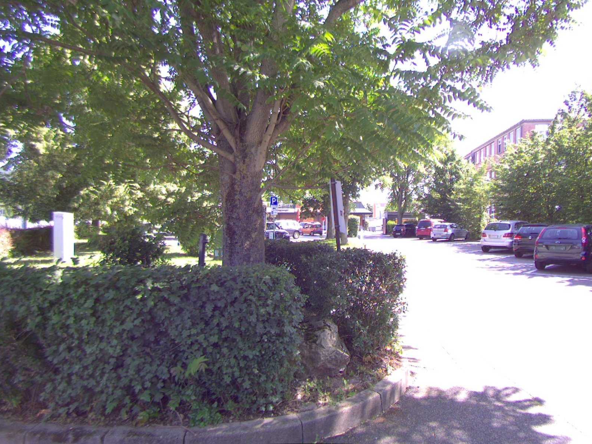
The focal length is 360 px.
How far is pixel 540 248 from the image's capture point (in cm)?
1142

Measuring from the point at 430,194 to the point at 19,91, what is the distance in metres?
39.6

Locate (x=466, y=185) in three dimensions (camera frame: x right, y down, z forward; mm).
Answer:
(13351, -2704, 27819)

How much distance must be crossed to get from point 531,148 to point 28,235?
24521mm

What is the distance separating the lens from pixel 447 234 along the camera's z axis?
2827cm

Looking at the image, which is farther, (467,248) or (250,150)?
(467,248)

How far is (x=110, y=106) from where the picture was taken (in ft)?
14.4

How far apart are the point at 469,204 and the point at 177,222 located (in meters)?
26.2

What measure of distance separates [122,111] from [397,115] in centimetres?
334

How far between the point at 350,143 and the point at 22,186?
52.0ft

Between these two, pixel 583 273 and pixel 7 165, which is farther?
pixel 7 165

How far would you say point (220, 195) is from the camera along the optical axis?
4741mm

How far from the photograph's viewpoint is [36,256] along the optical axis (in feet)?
41.0

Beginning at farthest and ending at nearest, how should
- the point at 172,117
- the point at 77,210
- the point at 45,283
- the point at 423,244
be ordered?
the point at 423,244
the point at 77,210
the point at 45,283
the point at 172,117

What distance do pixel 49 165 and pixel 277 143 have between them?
11.1 metres

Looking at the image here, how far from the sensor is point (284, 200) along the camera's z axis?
26.7ft

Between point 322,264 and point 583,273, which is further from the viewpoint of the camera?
point 583,273

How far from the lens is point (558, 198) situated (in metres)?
17.3

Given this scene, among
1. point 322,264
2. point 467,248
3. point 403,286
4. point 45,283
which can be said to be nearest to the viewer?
point 322,264

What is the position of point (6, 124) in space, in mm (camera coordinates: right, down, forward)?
(-3374, -1089, 4443)

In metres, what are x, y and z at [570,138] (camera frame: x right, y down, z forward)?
(11.22, -3.28, 14.37)

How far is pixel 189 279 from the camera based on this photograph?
8.73 meters

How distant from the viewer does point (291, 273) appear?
5.65m
